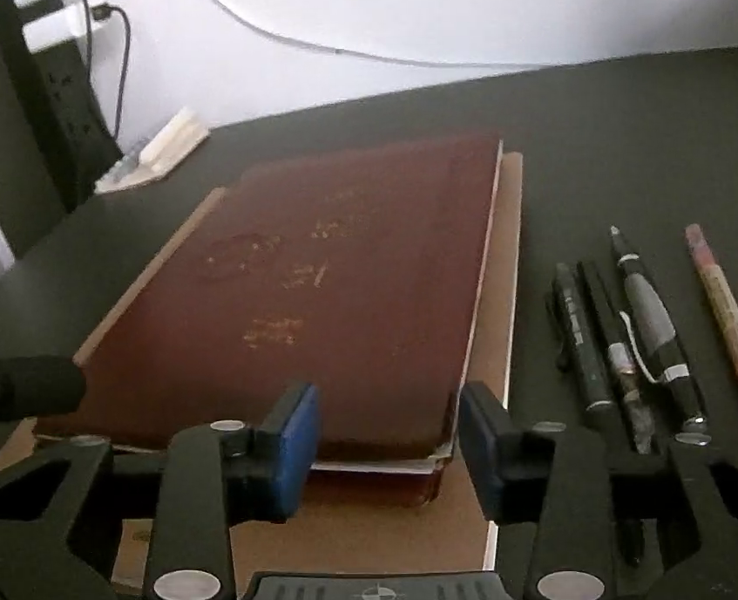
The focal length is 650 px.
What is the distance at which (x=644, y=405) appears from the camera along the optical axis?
0.597 ft

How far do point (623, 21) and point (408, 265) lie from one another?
367 millimetres

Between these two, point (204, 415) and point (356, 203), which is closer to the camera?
point (204, 415)

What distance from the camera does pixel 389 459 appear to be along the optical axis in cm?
16.3

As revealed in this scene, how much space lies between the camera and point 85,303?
363 millimetres

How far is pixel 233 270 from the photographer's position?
0.264 meters

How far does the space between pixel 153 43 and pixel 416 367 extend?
20.79 inches

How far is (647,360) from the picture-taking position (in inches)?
7.84

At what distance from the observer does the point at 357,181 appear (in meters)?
0.304

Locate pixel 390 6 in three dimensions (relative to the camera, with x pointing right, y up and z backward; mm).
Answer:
(17, 246, -509)

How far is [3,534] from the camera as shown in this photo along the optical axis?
64 millimetres

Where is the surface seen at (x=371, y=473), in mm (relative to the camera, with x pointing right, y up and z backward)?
(1, -47, -175)

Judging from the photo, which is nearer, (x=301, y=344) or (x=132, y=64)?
(x=301, y=344)

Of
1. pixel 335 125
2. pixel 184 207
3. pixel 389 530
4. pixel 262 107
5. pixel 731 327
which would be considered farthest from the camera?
pixel 262 107

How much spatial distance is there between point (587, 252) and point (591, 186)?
6.5 centimetres

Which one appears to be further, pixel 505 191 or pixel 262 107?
pixel 262 107

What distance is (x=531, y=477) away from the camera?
0.320 ft

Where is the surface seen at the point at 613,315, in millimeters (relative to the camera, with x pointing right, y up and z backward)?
(88, -6, -223)

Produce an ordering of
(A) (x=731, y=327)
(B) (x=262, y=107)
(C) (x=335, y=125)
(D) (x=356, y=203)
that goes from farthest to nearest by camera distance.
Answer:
(B) (x=262, y=107) → (C) (x=335, y=125) → (D) (x=356, y=203) → (A) (x=731, y=327)

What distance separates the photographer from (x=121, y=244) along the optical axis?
1.394 ft

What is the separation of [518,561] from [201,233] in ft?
0.693

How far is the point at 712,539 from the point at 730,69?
17.96 inches

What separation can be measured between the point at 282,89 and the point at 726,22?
39.9 cm
